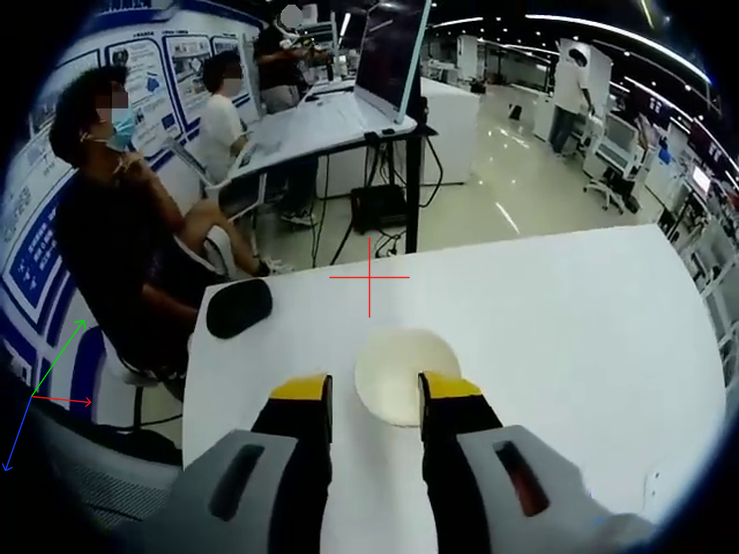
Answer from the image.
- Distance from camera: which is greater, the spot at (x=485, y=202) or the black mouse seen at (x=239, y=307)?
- The spot at (x=485, y=202)
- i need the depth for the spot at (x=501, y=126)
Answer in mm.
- 2976 millimeters
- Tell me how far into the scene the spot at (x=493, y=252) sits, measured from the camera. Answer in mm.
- 314 millimeters
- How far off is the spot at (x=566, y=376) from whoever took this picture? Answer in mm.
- 191 millimeters
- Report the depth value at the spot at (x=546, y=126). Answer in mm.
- 2382 millimeters
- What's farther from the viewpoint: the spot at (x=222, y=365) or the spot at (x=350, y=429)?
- The spot at (x=222, y=365)
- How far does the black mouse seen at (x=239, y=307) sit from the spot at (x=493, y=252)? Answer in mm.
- 343 millimeters
